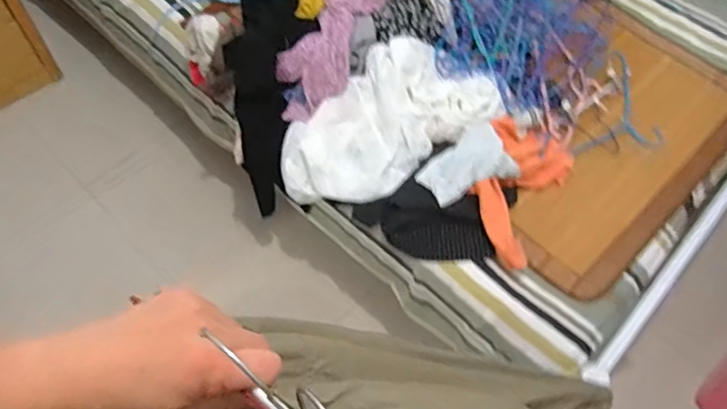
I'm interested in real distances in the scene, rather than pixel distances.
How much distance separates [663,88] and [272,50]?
100.3 cm

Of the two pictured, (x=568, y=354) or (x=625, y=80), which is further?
(x=625, y=80)

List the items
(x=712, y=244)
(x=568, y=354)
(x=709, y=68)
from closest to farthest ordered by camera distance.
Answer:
(x=568, y=354) → (x=709, y=68) → (x=712, y=244)

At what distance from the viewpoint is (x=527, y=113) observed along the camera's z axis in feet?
4.407

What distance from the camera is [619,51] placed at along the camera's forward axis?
1.531m

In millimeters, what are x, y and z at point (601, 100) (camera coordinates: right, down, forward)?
(583, -253, 1404)

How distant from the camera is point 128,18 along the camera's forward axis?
153.1cm

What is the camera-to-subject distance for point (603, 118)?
4.523 feet

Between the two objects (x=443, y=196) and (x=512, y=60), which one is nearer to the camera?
(x=443, y=196)

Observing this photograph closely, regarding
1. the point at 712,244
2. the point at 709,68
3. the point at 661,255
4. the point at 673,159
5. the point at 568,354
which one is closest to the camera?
the point at 568,354

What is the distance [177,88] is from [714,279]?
5.412 feet

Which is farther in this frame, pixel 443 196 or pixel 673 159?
pixel 673 159

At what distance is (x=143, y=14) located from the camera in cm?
150.3

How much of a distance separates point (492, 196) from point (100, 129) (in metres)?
1.294

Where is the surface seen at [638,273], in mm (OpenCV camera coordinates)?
(574, 145, 1185)

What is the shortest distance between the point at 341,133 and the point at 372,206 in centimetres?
17.6

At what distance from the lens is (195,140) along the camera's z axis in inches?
67.45

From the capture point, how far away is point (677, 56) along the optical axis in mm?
1553

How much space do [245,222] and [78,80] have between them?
731 millimetres

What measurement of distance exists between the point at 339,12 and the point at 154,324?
1069 millimetres

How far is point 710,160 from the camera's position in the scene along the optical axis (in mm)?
1357

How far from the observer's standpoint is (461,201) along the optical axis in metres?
1.185

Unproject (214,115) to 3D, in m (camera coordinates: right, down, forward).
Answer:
(-0.387, -0.230, 1.494)
